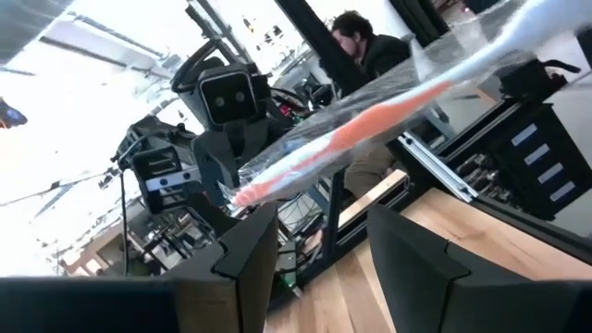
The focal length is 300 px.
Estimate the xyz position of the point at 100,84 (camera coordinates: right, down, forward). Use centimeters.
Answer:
(-237.9, -101.5, 357.0)

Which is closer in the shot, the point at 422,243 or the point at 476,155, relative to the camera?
the point at 422,243

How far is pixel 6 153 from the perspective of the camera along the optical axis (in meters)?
3.209

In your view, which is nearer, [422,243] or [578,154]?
[422,243]

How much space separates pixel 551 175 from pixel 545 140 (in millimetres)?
64

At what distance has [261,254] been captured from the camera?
2.81 inches

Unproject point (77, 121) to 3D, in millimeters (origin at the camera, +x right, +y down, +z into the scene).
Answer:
(-2765, -592, 3712)

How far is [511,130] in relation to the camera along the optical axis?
52.0 centimetres

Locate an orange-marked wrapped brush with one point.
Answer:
[370,121]

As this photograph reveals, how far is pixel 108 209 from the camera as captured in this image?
4468 millimetres

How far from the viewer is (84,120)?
3.801 meters

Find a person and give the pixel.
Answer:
(370,51)

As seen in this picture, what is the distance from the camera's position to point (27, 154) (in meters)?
3.445

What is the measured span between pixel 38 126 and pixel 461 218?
425.2cm

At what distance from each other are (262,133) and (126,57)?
4.131m

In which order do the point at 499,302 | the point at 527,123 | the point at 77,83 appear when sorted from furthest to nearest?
the point at 77,83, the point at 527,123, the point at 499,302

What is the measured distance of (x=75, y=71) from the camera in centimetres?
313.7

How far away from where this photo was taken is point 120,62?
3600mm

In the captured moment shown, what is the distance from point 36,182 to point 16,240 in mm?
769
